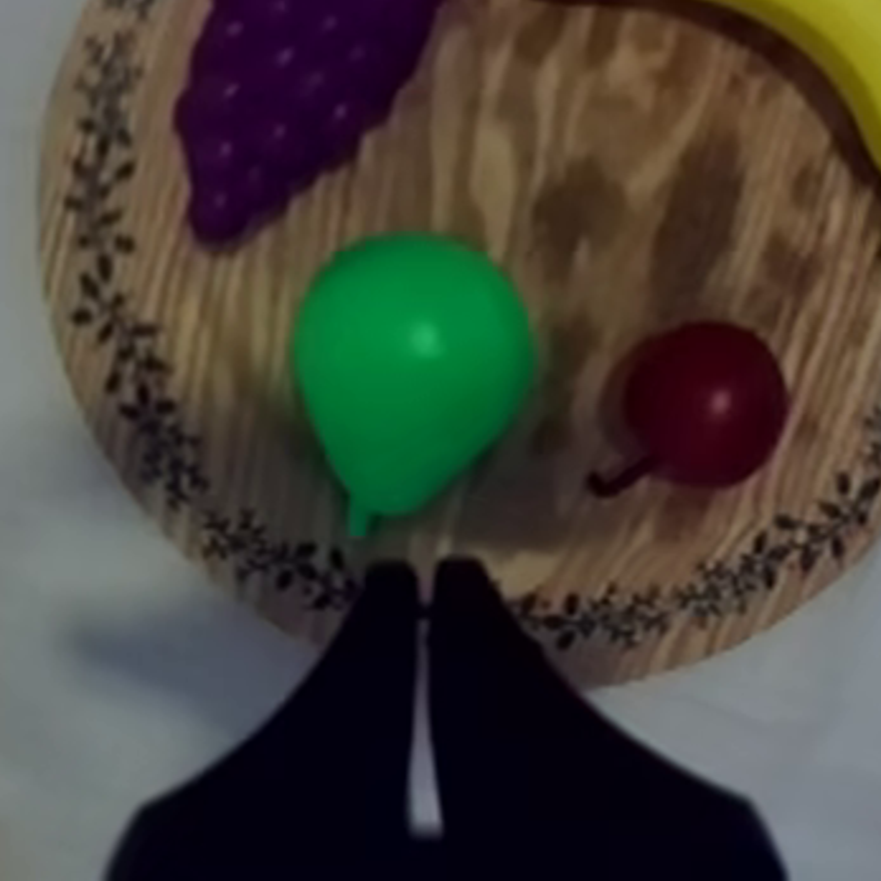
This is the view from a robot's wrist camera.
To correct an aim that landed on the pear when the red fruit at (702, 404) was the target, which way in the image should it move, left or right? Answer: right
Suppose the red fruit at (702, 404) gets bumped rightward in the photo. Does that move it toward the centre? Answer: no
